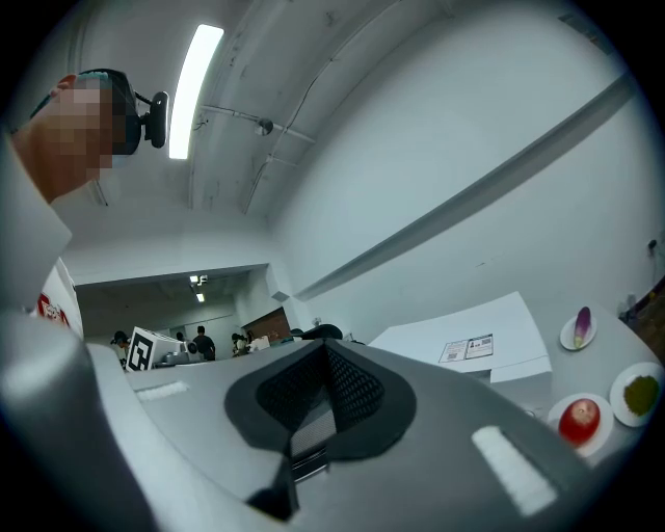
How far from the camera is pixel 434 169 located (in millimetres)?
888

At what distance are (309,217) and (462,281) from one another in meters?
1.724

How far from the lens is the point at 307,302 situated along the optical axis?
2.364 m

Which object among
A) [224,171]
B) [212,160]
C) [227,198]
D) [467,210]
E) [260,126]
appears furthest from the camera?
[227,198]

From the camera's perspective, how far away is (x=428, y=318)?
115.3 cm

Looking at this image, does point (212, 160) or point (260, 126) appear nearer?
point (260, 126)

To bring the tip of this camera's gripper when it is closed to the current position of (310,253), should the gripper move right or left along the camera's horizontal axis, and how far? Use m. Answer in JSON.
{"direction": "left", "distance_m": 0.268}

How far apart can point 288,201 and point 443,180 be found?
1.991 metres

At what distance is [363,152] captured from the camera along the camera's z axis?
1.267 meters

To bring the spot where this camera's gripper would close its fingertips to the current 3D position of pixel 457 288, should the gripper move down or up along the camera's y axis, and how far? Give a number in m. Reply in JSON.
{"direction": "down", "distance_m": 0.138}

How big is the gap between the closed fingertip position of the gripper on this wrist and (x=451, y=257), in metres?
1.274

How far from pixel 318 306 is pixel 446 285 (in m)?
1.617

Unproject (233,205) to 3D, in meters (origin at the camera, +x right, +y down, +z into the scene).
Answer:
(-1.743, -1.021, 2.418)

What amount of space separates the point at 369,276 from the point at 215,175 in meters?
2.469

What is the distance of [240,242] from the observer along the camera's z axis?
2279mm

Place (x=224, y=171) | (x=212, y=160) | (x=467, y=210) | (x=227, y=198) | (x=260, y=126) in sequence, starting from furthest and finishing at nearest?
(x=227, y=198) → (x=224, y=171) → (x=212, y=160) → (x=260, y=126) → (x=467, y=210)

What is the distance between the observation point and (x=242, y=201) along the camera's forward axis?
2.425m

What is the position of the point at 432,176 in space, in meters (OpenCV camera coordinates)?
(0.707, -0.609, 0.906)

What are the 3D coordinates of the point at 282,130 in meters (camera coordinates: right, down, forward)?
(-0.546, -1.456, 1.377)

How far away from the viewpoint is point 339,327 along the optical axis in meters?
1.930

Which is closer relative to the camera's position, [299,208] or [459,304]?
[459,304]

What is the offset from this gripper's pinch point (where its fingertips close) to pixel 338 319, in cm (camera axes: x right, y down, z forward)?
(8.8, 67.0, 182.6)

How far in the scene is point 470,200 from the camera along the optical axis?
0.859 meters

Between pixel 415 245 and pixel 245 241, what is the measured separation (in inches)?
93.71

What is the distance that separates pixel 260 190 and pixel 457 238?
2.553m

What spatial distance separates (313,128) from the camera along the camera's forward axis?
155.8 cm

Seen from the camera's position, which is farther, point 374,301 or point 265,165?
point 265,165
